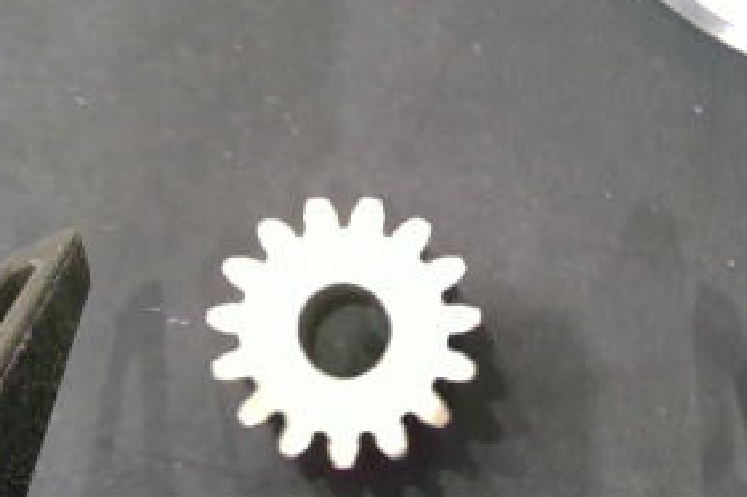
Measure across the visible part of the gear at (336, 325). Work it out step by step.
Physical span ≈ 3.7 cm
Edges: (269, 258), (438, 427)
Span in pixels = √((438 - 269)² + (427 - 258)²) = 239 px
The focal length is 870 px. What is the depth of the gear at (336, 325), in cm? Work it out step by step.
Distance from the camera = focal length · physical span / span in pixels = 870 · 3.7 / 239 = 13.5 cm
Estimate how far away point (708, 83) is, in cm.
16.3
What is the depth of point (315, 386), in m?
0.13
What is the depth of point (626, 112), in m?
0.16
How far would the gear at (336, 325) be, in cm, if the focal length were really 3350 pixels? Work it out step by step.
Distance from the camera = focal length · physical span / span in pixels = 3350 · 3.7 / 239 = 51.9 cm
